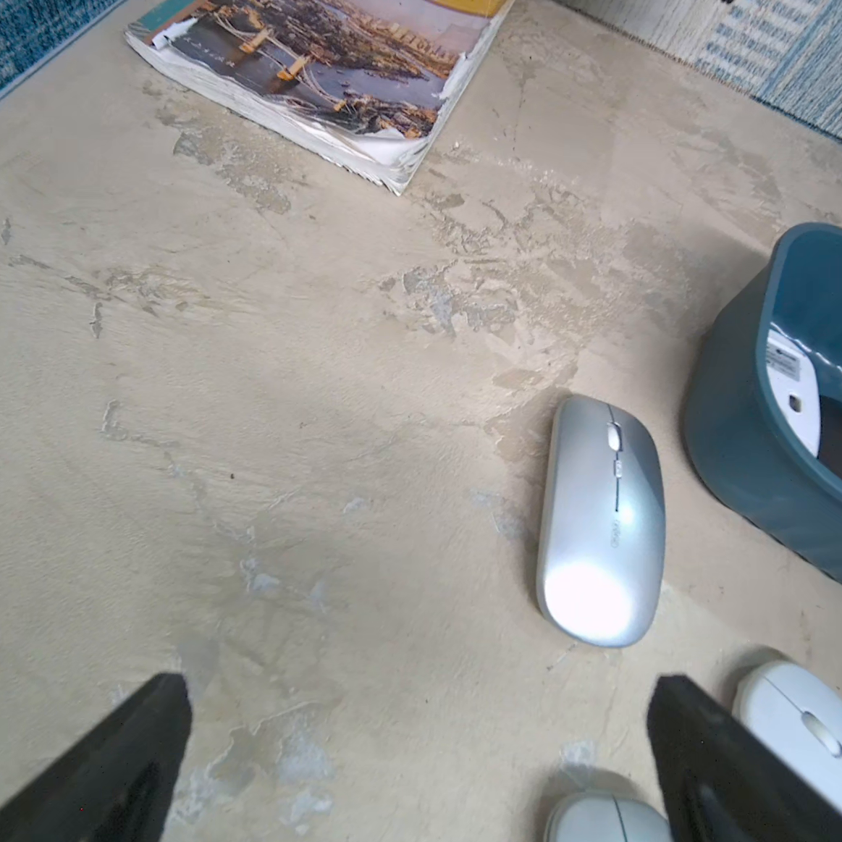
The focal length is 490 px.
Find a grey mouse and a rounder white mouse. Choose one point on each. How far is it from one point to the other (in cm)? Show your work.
Grey mouse: at (600, 568), depth ≈ 19.9 cm
Rounder white mouse: at (788, 707), depth ≈ 20.3 cm
Gap in the image plane ≈ 9.8 cm
Depth gap = 20.3 − 19.9 = 0.4 cm
Straight-line distance = √(gap in the image plane² + depth gap²) = √(9.8² + 0.4²) = 9.8 cm
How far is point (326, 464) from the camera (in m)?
0.213
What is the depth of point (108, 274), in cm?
22.6
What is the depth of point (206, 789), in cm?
16.1
